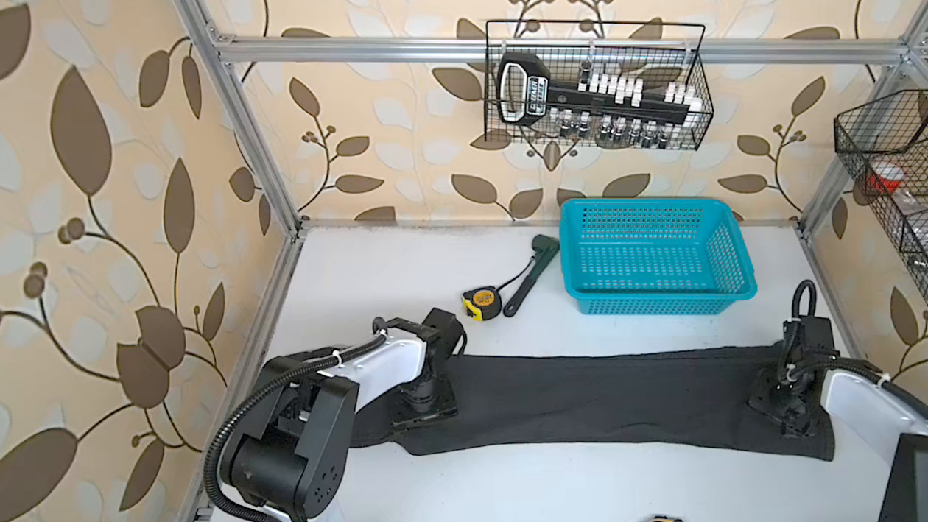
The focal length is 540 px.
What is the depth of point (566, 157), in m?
1.13
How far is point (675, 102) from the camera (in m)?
0.84
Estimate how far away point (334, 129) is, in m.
1.08
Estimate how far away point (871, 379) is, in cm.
60.0
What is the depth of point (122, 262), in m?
0.76
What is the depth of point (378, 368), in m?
0.59
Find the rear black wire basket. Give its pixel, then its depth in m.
(557, 82), 0.858 m
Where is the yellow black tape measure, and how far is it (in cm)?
(482, 304), 105.8 cm
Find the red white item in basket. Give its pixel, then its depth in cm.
(888, 181), 82.4 cm
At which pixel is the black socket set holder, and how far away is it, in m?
(582, 105), 0.872 m
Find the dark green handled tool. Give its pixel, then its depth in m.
(544, 247), 1.167 m
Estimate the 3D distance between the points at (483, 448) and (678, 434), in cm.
31.9
